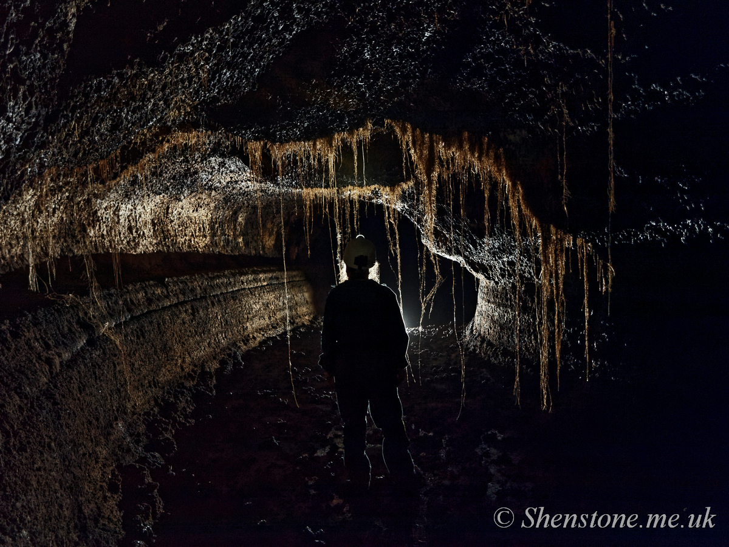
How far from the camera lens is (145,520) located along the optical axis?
9.63ft

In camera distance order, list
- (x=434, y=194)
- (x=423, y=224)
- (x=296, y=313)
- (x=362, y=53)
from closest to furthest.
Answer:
(x=362, y=53) → (x=434, y=194) → (x=423, y=224) → (x=296, y=313)

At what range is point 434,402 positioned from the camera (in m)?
5.12

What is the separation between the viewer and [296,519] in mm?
3020

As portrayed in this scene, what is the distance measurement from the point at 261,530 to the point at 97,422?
5.10ft

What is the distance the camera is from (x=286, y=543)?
2811 millimetres

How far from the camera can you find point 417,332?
9234 mm

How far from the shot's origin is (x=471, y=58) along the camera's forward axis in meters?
3.41

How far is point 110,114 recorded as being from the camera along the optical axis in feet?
11.4

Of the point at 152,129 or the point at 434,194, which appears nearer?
the point at 152,129

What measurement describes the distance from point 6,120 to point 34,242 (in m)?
2.72

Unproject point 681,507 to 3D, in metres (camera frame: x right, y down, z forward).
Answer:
(2.22, 1.64, 3.06)

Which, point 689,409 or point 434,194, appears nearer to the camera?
point 689,409

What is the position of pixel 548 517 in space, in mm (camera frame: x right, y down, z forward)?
(1268, 1683, 3016)

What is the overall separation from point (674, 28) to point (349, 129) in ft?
10.1

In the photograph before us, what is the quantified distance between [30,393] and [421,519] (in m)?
2.60

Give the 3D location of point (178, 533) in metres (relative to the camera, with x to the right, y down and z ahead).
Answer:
(-1.23, 1.72, 2.89)

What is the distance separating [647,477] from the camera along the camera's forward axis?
3.39 m

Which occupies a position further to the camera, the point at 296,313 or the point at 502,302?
the point at 296,313

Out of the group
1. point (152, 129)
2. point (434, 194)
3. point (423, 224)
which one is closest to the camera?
point (152, 129)

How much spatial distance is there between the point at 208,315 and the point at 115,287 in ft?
5.81

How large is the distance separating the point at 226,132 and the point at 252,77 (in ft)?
4.43

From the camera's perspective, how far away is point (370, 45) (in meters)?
3.42
